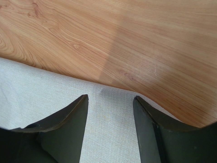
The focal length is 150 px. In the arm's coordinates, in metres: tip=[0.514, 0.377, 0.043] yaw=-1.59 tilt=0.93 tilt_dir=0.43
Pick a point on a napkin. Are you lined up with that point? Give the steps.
Napkin: at (19, 88)
Where the gripper would land if it went straight down: (118, 95)
Gap right in the picture ≈ -0.215 m
Gap up in the picture ≈ -0.005 m (measured in the arm's xy plane; from this camera angle, the point appears above the landing spot)
Picture right, in the arm's axes = (cos(yaw), sin(yaw)) = (cos(-1.59), sin(-1.59)) = (-0.019, -1.000)
Picture up, in the arm's axes = (-sin(yaw), cos(yaw)) = (1.000, -0.019)
Move = gap right × picture right + gap up × picture up = -0.215 × (-0.019, -1.000) + (-0.005) × (1.000, -0.019) = (-0.001, 0.215) m
Target = tip + move = (0.514, 0.377) + (-0.001, 0.215) = (0.513, 0.592) m
Length of the move = √((-0.001)² + 0.215²) = 0.215 m
Lined up (within 0.02 m)? 0.215 ≥ 0.02, so no
